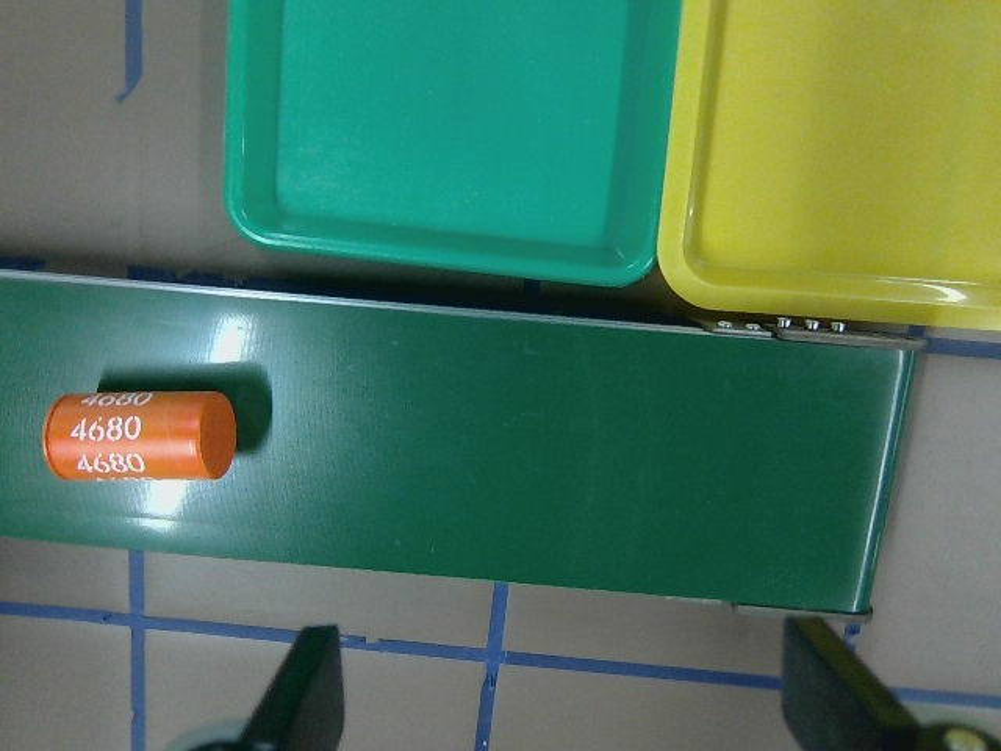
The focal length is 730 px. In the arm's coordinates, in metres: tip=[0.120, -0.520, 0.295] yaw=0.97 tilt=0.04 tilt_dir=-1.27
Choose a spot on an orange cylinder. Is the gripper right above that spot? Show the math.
Orange cylinder: at (122, 434)
Going straight down, the gripper lands at: (538, 421)
Error right in the image ≈ -0.211 m
Error up in the image ≈ 0.002 m
Image right, in the arm's axes = (cos(yaw), sin(yaw)) = (cos(0.97), sin(0.97)) = (0.565, 0.825)
Image up, in the arm's axes = (-sin(yaw), cos(yaw)) = (-0.825, 0.565)
Move = error right * image right + error up * image up = -0.211 * (0.565, 0.825) + 0.002 * (-0.825, 0.565) = (-0.121, -0.173) m
Target = tip + move = (0.120, -0.520) + (-0.121, -0.173) = (-0.001, -0.693) m
Distance to move = sqrt((-0.121)^2 + (-0.173)^2) = 0.211 m
Lined up (within 0.02 m)? 0.211 >= 0.02, so no
